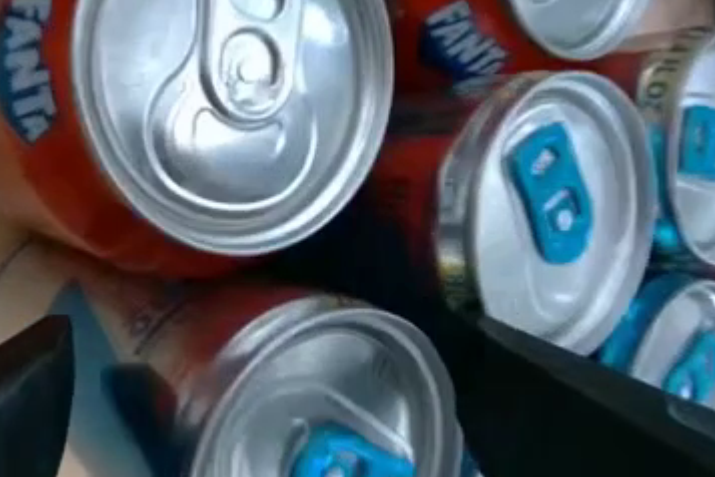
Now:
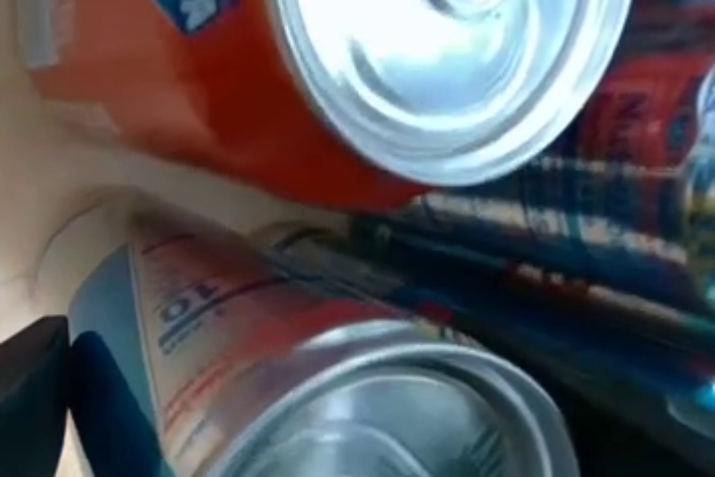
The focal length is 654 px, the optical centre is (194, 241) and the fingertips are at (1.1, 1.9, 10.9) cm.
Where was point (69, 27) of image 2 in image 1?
out of view
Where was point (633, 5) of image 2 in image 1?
[394, 105]
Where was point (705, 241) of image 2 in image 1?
[460, 291]
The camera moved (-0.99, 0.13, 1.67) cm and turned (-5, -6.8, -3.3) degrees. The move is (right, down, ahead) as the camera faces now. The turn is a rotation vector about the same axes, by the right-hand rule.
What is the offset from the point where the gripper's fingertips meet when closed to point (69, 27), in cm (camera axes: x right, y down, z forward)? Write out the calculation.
Match in image 1: out of view, so can't triangulate
Estimated depth ≈ 11.1 cm
Right of the camera = (x - centre x) × depth / focal length = (69 - 194) × 11.1 / 654 = -2.1 cm
Down from the camera = (y - centre y) × depth / focal length = (27 - 241) × 11.1 / 654 = -3.6 cm
From the fingertips = (right, down, depth) - fingertips = (-2.1, -3.6, 11.1) - (1.1, 1.9, 10.9) = (-3.2, -5.5, 0.2) cm
Between the fingers? no
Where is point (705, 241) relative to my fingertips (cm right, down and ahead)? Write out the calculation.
Match in image 1: (460, 291)
Lens distortion: small
With the camera's turn undone = (460, 291) rotated by (5, 6.8, 3.3) degrees = (552, 253)
Shift in x = 552 - 705 = -153 px
Pixels from centre = 552 - 194 = 358 px
Depth = (focal length × move right - pixels from centre × move ahead) / shift = (654 × (-0.99) - 358 × 1.67) / (-153) = (-647.46 - 597.86) / (-153) = -1245.32 / (-153) = 8.1 cm
Right of the camera = (x - centre x) × depth / focal length = (705 - 194) × 8.1 / 654 = 6.3 cm
Down from the camera = (y - centre y) × depth / focal length = (241 - 241) × 8.1 / 654 = 0.0 cm
From the fingertips = (right, down, depth) - fingertips = (6.3, 0.0, 8.1) - (1.1, 1.9, 10.9) = (5.2, -1.9, -2.8) cm
Between the fingers? no
